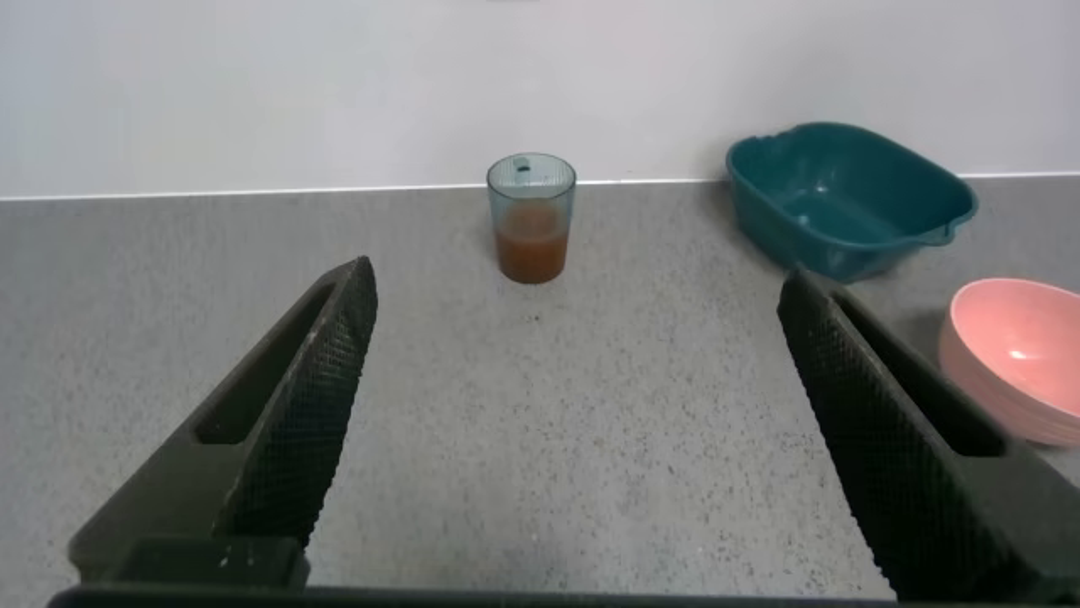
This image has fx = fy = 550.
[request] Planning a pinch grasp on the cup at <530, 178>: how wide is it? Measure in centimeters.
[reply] Probably around 7.3 centimeters.
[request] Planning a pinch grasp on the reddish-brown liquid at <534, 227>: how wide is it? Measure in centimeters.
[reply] Probably around 6.9 centimeters.
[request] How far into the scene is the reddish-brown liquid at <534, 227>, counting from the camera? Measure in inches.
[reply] It's roughly 19.9 inches from the lens.
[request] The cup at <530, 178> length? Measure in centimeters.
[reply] I'd say 12.9 centimeters.
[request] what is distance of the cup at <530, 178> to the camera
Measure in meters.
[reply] Estimated at 0.556 meters.
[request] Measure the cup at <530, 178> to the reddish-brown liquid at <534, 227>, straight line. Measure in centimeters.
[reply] Straight line: 7.6 centimeters.
